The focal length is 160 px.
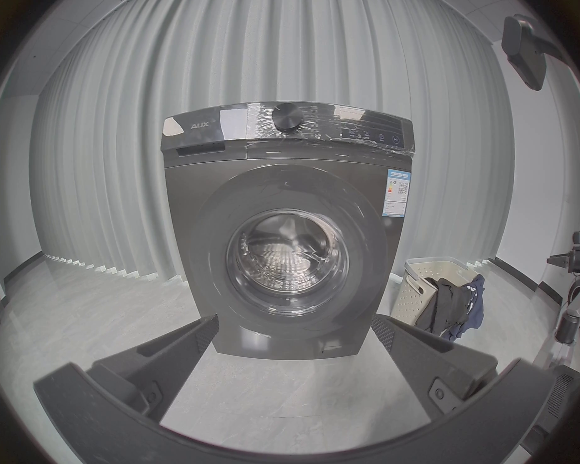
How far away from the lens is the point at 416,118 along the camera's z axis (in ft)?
2.411

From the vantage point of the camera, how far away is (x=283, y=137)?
0.952 ft

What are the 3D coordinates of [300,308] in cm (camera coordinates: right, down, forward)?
(2.8, 22.1, 44.0)

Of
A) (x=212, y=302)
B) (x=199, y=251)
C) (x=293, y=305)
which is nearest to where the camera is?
(x=199, y=251)

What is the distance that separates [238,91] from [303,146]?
75.9 centimetres

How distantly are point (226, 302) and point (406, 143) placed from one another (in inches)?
23.34

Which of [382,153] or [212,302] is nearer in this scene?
[382,153]

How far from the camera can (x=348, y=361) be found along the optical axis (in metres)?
0.537

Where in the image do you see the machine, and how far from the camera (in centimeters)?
(284, 184), 30.2 centimeters

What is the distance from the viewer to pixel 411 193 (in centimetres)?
88.9

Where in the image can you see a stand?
[574,295]

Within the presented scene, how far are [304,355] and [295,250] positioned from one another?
0.420 meters

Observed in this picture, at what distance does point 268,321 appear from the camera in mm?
429

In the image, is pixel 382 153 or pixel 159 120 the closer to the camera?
pixel 382 153

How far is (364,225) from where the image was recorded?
0.321 metres

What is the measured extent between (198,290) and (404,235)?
1206mm

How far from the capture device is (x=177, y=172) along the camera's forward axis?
0.320 metres

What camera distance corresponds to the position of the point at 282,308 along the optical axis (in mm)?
447

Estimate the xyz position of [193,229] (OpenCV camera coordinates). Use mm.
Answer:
(-214, -6, 332)
